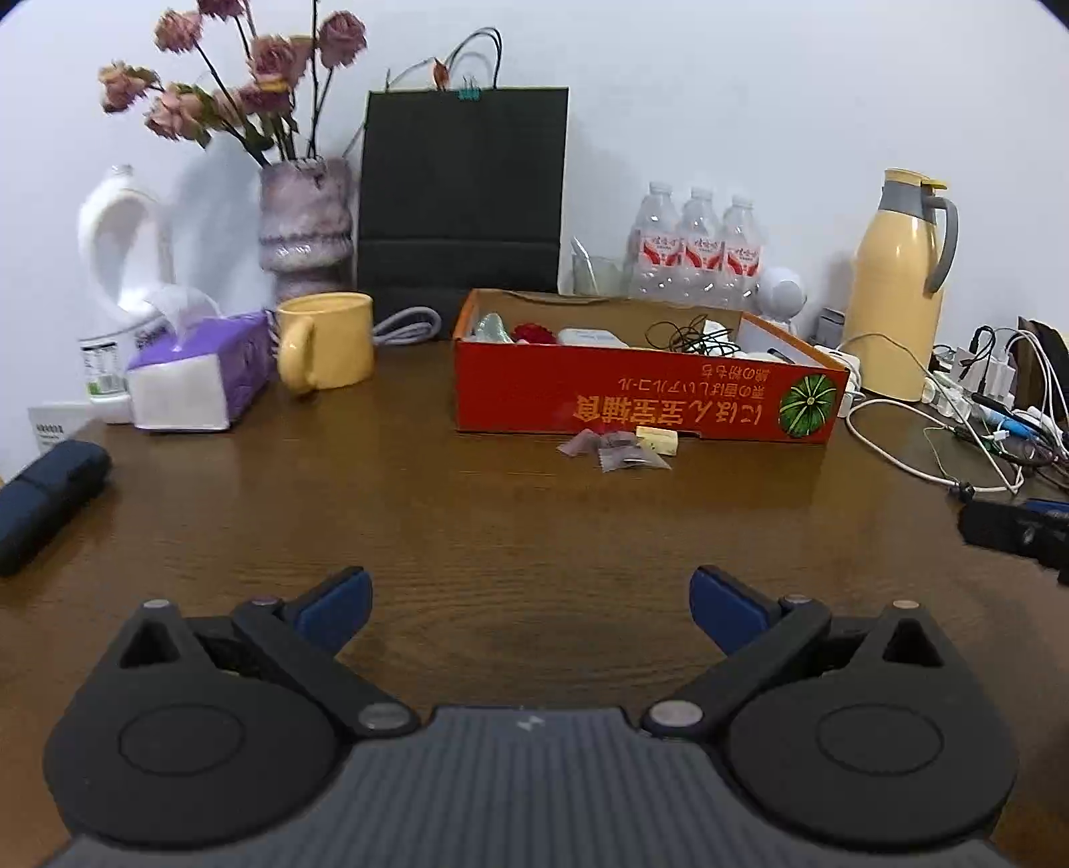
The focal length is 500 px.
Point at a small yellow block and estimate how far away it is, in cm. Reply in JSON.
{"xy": [659, 441], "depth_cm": 35.5}
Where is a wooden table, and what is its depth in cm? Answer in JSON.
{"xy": [468, 535], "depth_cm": 26.5}
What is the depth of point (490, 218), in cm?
55.1
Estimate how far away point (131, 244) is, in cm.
32.4
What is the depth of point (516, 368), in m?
0.348
